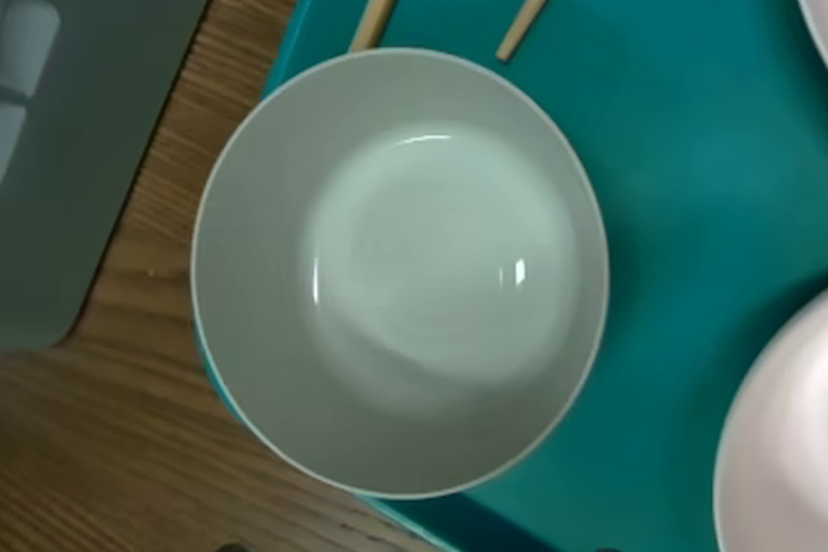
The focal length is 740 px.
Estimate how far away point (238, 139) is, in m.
0.209
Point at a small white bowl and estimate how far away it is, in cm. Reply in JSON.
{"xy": [401, 256], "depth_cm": 23.9}
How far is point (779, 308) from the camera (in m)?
0.208
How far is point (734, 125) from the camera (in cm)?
20.7
